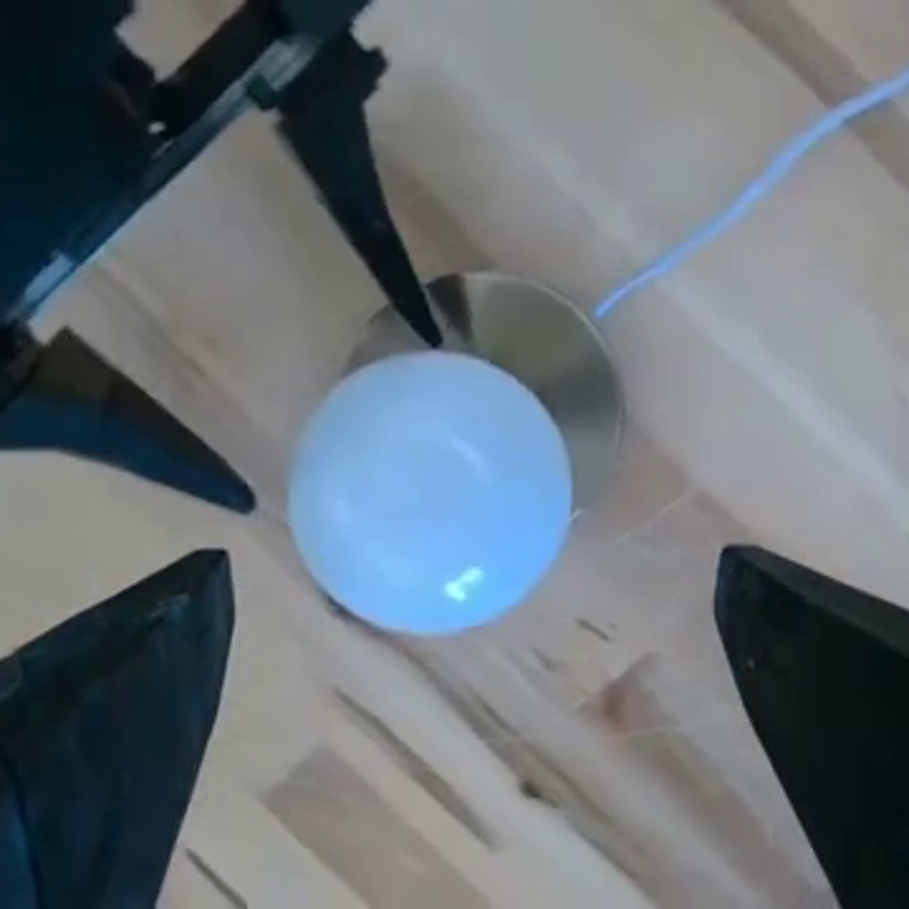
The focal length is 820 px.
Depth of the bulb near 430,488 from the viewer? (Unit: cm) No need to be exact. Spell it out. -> Seventeen centimetres
